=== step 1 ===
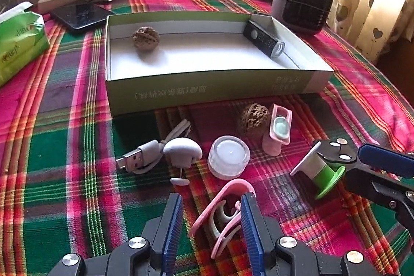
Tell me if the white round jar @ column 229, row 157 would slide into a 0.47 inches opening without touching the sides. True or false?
false
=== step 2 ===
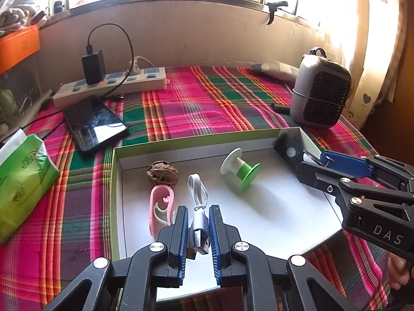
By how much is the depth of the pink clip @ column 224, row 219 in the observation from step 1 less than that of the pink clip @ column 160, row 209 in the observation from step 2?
1.4 inches
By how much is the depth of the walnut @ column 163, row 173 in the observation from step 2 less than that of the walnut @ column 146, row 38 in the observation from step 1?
2.0 inches
